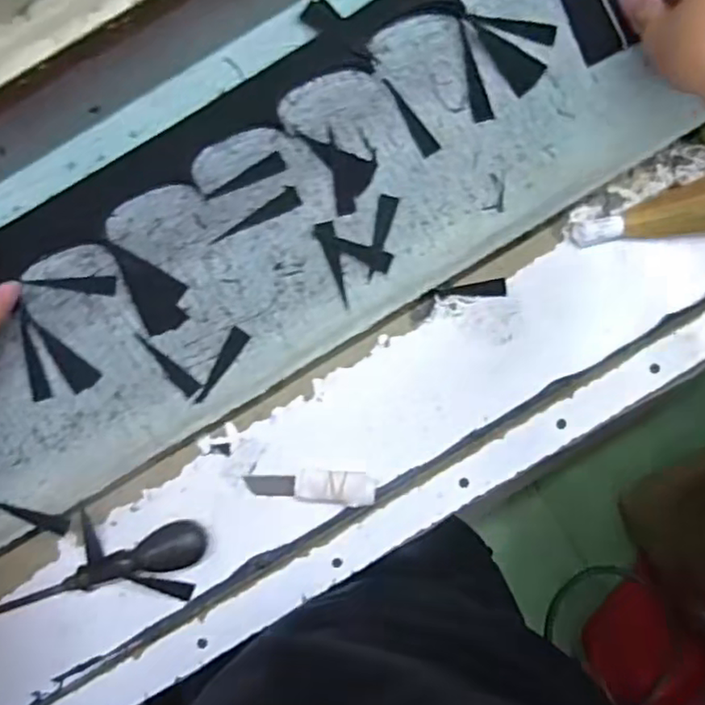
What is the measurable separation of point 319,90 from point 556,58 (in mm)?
187

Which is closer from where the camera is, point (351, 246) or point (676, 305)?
point (351, 246)

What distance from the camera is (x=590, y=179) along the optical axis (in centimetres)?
51.5

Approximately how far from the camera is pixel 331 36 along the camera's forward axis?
1.613 ft

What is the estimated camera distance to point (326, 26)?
0.49 m

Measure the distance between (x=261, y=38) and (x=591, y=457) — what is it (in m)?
1.46

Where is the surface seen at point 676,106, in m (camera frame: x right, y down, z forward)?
(0.242, -0.187, 0.517)

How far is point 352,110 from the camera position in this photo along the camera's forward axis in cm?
49.3

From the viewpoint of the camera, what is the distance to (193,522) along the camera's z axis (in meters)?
0.50

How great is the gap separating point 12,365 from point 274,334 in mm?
207

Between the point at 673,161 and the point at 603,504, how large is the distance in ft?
4.22

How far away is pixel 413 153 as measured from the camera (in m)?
0.50

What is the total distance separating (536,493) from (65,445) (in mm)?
1413

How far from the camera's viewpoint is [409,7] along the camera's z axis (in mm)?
497

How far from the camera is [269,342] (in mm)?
489

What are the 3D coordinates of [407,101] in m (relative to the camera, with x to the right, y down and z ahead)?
(0.040, -0.195, 0.500)

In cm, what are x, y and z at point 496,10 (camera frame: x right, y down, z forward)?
(10.7, -26.4, 50.6)

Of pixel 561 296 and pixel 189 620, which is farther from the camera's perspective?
pixel 561 296

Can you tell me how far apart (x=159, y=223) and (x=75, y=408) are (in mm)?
159

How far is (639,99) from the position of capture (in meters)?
0.52
